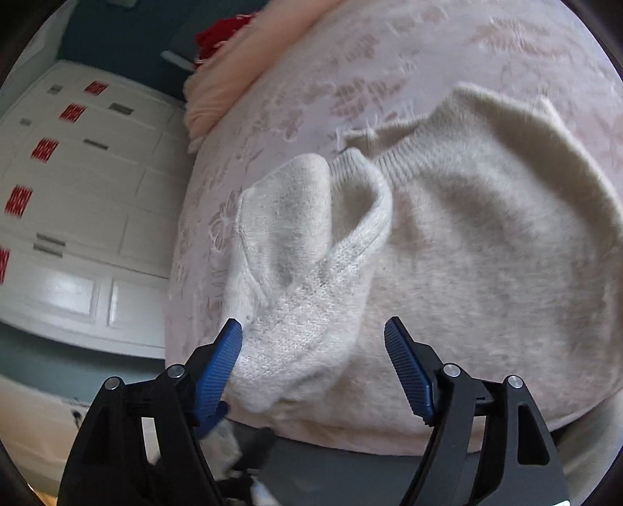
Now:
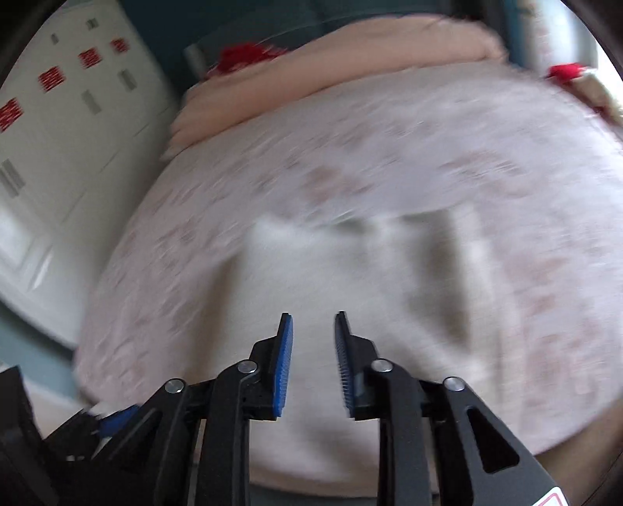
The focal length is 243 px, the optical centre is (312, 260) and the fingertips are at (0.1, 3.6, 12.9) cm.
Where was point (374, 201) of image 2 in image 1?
[413, 92]
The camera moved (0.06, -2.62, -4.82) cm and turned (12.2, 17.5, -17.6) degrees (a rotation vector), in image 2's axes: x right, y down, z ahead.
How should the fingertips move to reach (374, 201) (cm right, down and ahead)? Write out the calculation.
Match in image 1: (413, 92)
Lens distortion: too large to triangulate
Depth ~ 33.8 cm
Right of the camera ~ 9.1 cm
Down from the camera ~ -8.7 cm
Offset = (right, down, depth) - fingertips = (9.1, -8.7, 33.8) - (0.1, 3.6, 12.9) = (9.0, -12.3, 20.9) cm
Between the fingers? no
